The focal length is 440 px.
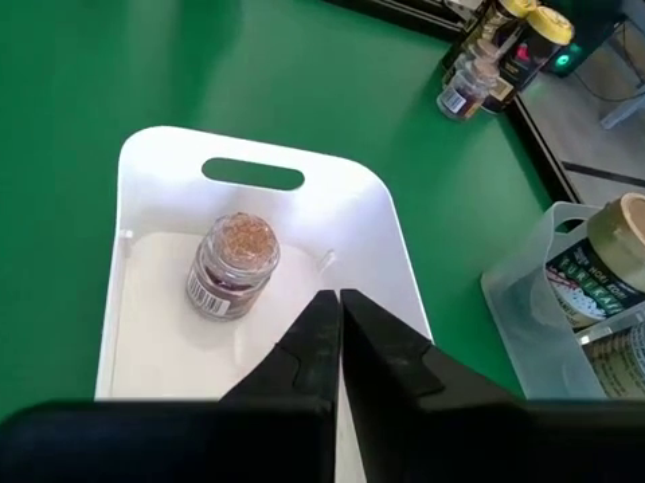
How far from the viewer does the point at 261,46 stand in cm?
41.7

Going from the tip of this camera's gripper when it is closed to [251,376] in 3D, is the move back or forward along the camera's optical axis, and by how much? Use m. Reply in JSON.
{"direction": "back", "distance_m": 0.045}

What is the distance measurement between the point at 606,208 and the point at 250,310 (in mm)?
224

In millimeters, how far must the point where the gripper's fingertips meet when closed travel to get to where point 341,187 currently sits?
145

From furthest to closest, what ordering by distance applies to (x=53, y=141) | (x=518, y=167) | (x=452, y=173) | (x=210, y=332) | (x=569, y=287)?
(x=518, y=167) > (x=452, y=173) > (x=569, y=287) > (x=53, y=141) > (x=210, y=332)

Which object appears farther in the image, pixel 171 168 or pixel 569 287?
pixel 569 287

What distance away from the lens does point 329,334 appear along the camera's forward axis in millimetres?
80

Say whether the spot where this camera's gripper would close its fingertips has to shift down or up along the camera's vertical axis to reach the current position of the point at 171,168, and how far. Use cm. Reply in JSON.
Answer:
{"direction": "up", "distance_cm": 5.5}

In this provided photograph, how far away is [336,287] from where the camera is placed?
27.8cm

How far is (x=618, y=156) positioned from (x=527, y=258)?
2.957 metres

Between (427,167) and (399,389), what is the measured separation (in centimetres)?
37.6

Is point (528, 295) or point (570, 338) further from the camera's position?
point (528, 295)

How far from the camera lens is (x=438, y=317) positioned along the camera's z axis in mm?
319

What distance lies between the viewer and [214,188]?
0.757 feet

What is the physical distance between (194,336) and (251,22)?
1.108ft

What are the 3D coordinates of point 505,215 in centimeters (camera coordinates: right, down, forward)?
(17.1, -2.5, 42.4)

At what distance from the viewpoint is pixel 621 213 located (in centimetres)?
26.5

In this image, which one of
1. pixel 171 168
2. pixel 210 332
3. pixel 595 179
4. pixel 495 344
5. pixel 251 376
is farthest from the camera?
pixel 595 179

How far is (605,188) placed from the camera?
2.420 meters

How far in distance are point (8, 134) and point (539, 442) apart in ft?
1.033

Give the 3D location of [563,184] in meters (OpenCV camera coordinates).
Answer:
(0.246, -0.059, 0.467)

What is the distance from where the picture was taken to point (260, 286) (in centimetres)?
22.6

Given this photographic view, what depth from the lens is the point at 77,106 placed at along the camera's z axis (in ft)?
0.943

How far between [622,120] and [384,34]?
3.250m

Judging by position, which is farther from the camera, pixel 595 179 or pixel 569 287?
pixel 595 179

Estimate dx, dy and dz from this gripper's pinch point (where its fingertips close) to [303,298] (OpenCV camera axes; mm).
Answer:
(-15, 18, 166)

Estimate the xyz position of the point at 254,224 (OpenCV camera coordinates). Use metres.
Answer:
(-0.034, -0.008, 0.217)
